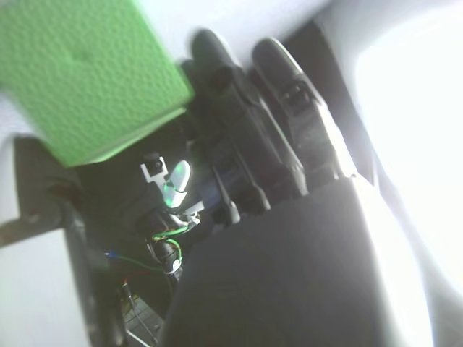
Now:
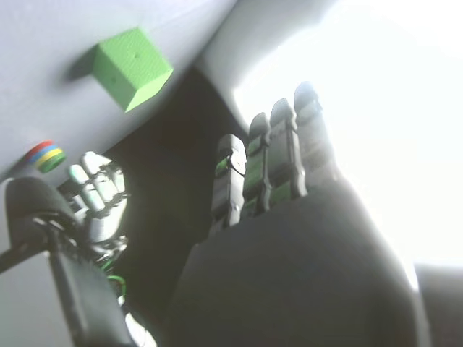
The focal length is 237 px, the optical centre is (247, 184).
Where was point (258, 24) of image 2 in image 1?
out of view
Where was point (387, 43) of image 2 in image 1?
out of view
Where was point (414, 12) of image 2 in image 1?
out of view
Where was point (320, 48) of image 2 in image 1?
out of view
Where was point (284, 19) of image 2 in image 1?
out of view
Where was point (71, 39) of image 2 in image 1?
out of view
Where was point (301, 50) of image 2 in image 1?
out of view
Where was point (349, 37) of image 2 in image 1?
out of view
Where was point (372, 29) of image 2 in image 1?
out of view
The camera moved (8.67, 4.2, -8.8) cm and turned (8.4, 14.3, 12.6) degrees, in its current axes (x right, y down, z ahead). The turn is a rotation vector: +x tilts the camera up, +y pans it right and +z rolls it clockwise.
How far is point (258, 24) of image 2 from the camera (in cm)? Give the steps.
Same point in image 1: out of view, so can't triangulate
Depth ≈ 47.7 cm
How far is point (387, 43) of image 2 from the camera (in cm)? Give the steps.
Same point in image 1: out of view, so can't triangulate
Depth ≈ 38.9 cm
